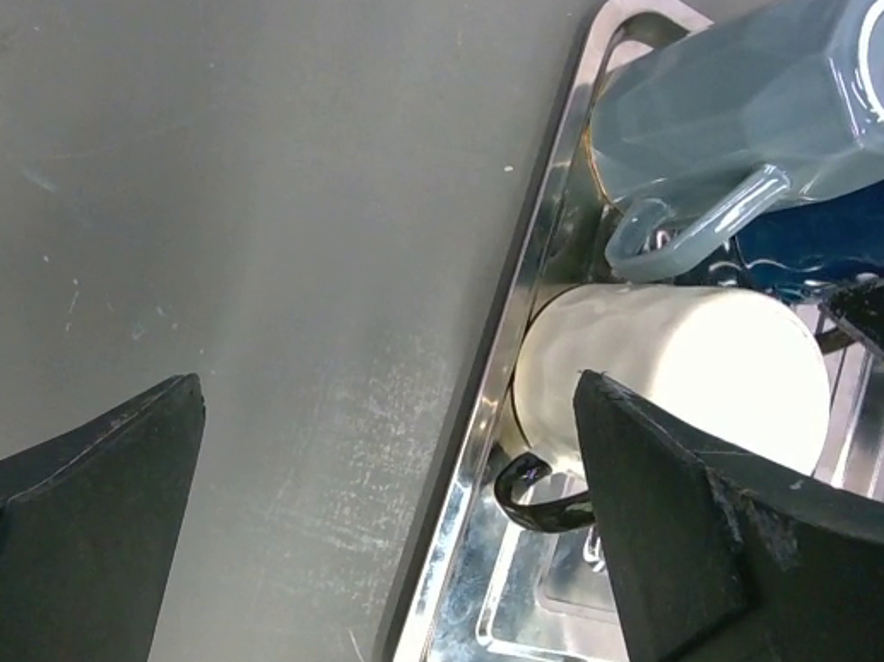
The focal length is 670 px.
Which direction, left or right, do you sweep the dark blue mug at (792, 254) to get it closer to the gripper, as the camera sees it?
left
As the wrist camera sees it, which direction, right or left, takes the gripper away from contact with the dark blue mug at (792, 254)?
left
